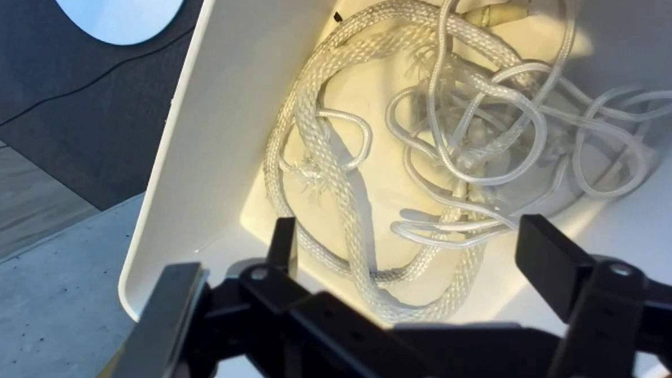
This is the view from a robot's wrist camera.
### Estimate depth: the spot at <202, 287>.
11.0 cm

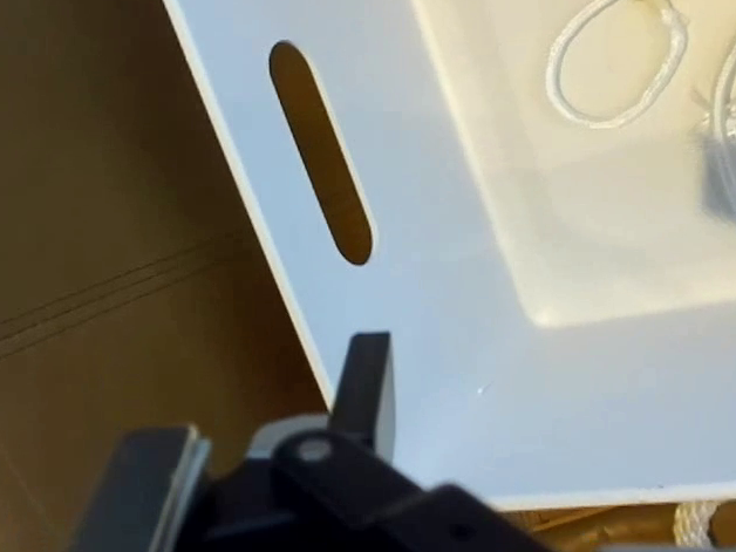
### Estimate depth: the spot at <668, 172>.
39.1 cm

